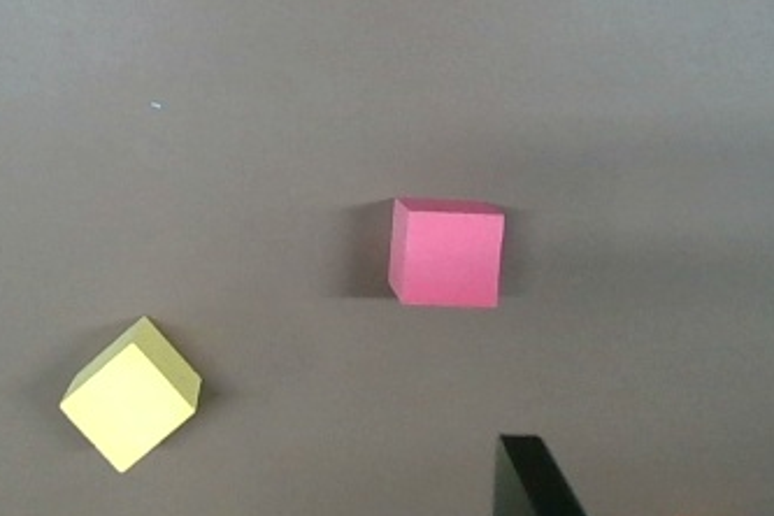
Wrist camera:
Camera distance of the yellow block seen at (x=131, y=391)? That's 0.566 m.
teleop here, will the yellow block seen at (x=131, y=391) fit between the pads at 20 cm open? Yes.
